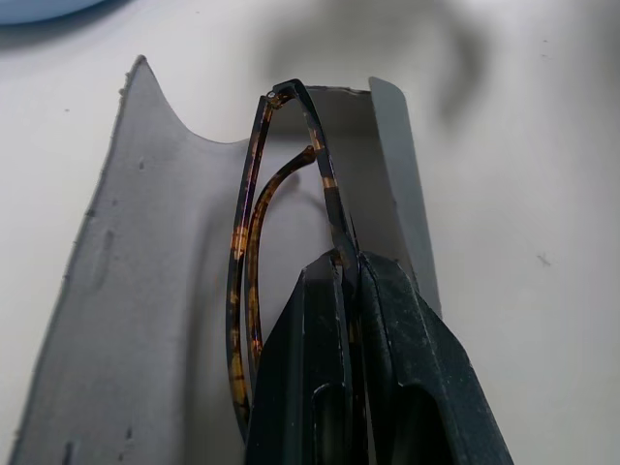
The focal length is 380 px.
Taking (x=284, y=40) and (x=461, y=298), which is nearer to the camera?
(x=461, y=298)

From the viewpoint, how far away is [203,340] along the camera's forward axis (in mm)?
131

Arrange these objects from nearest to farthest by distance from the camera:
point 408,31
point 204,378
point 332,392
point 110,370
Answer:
point 332,392 < point 110,370 < point 204,378 < point 408,31

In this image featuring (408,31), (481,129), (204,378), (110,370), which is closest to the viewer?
(110,370)

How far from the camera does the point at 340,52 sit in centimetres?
19.5

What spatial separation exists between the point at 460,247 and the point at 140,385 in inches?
4.59

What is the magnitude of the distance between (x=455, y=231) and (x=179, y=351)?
0.353 feet

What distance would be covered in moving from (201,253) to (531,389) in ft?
0.397

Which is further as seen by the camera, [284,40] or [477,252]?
[284,40]

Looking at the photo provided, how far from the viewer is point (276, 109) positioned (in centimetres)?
14.9

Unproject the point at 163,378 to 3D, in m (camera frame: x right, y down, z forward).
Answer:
(-0.047, 0.046, 0.120)

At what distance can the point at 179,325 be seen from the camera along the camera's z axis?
13.1 cm

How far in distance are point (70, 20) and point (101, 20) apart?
20 mm

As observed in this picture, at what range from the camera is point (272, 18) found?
0.214 metres

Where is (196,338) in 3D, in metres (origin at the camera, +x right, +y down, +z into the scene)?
(-0.040, 0.036, 0.131)

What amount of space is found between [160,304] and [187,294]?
0.012 meters

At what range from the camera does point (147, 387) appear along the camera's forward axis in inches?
4.53

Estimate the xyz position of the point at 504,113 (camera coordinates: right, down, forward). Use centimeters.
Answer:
(8.6, -5.4, 17.0)

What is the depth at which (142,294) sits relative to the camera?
0.120 m

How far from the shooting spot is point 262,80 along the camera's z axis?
19.0cm

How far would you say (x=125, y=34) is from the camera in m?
0.217

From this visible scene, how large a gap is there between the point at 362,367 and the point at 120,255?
0.082 meters

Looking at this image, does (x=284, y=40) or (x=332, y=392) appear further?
(x=284, y=40)
